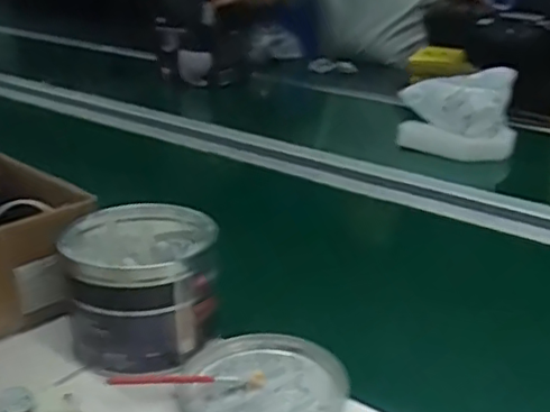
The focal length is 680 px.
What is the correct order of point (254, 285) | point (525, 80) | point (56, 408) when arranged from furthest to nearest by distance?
point (525, 80)
point (254, 285)
point (56, 408)

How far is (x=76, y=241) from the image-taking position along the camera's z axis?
1.966 feet

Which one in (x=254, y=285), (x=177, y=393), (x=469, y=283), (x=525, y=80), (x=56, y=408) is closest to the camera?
(x=56, y=408)

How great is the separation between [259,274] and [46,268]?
0.548 m

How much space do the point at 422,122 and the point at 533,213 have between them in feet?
0.966

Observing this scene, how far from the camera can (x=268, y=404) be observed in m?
0.523

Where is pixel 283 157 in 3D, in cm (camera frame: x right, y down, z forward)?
(1.3, -7.4, 106.3)

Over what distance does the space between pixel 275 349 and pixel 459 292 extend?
41.2cm

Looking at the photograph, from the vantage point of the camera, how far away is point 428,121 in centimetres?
112.9

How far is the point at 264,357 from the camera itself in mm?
568

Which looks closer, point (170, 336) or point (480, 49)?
point (170, 336)

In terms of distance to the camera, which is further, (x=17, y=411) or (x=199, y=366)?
(x=199, y=366)

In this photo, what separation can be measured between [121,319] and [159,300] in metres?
0.034

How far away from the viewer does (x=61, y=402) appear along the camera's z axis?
0.478 metres

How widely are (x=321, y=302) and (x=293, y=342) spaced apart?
1.600ft

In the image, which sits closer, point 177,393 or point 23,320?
point 177,393

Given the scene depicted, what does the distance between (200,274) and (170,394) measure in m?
0.097

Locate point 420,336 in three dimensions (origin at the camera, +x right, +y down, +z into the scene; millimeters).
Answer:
(203, 182, 939)

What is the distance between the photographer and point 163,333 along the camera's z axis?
542 millimetres

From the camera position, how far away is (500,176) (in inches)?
44.65

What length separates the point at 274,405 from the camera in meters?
0.522

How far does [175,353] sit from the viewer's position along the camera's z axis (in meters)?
0.549

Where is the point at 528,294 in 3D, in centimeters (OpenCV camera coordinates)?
(32.0, 11.2, 84.9)
